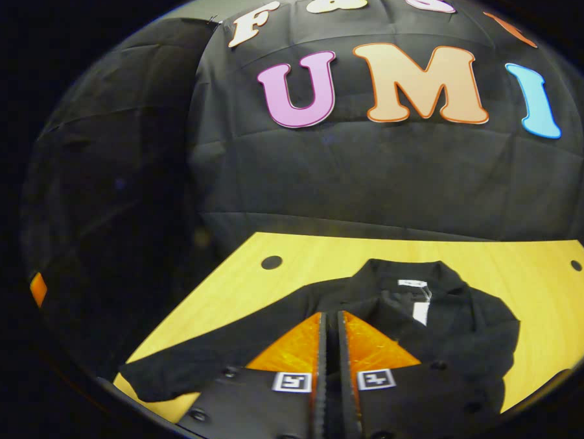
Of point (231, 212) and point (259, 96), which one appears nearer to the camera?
point (259, 96)

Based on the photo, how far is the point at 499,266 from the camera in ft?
0.972

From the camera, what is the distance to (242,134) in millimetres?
750

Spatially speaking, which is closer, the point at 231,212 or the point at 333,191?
the point at 333,191

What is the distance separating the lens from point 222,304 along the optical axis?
15.24 inches

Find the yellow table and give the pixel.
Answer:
(537,278)

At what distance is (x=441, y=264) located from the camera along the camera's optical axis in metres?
0.341

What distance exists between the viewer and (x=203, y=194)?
0.982 meters

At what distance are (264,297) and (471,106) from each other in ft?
2.493

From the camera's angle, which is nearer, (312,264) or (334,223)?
(312,264)

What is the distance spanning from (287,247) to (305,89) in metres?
0.564

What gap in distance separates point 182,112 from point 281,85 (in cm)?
46.6

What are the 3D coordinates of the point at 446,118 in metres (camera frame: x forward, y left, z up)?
(0.413, -0.400, 0.335)

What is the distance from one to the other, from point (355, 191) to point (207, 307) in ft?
1.823

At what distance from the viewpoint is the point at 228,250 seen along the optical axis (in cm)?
107.7

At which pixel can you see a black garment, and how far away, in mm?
(465,324), 205 mm

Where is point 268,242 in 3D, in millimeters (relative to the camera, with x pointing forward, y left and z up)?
(628, 72, -75)

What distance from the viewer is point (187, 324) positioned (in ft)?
1.086

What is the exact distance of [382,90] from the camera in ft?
1.522
